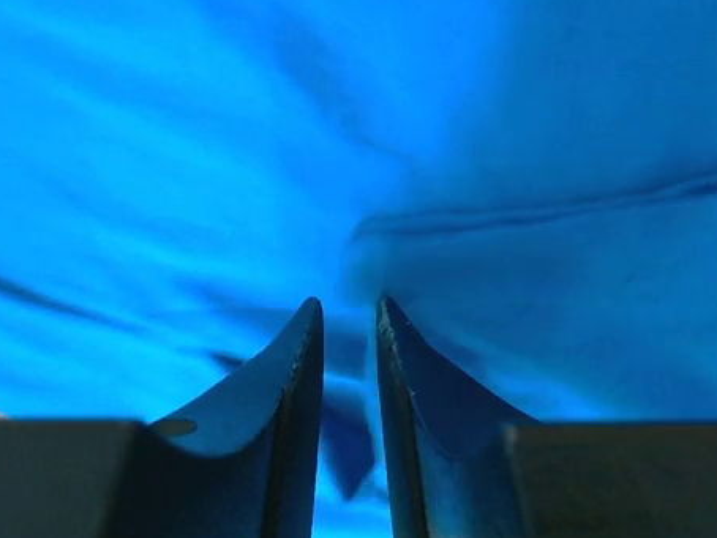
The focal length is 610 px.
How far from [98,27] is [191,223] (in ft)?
0.17

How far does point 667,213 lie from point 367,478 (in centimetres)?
12.2

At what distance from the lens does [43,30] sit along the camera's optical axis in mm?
142

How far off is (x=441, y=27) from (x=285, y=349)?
2.48 inches

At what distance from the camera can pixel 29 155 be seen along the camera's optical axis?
6.74 inches

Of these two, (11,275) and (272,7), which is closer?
(272,7)

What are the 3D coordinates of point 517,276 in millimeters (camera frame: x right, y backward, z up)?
(34, -132, -2)

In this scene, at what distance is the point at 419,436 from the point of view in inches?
2.71

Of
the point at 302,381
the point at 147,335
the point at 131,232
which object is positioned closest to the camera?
the point at 302,381

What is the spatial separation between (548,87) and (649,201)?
0.093 feet

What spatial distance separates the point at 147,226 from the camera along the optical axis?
0.551ft

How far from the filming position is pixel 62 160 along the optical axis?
0.17 metres

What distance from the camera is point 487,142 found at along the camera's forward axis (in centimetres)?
11.5

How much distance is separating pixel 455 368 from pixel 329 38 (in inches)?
2.57

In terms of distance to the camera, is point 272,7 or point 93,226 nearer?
point 272,7

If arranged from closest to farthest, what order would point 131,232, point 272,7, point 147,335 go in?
point 272,7 < point 131,232 < point 147,335

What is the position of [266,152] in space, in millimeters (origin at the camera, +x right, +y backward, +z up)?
(-21, -137, 26)

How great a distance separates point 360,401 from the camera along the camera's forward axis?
17.6cm

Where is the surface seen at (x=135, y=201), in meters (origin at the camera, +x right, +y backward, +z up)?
(-0.060, -0.164, 0.018)

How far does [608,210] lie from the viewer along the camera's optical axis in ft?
0.38

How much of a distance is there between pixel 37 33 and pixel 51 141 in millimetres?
31

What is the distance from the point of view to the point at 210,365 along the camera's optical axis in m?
0.19

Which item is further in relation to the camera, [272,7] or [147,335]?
[147,335]
